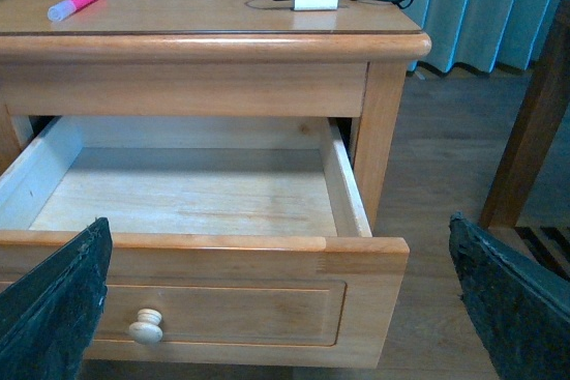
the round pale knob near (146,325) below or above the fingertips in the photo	below
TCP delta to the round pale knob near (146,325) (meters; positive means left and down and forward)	+0.077, +0.202, +0.115
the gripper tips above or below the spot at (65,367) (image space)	above
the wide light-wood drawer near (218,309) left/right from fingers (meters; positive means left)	+0.024
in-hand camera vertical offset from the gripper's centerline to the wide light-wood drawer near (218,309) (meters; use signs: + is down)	+0.200
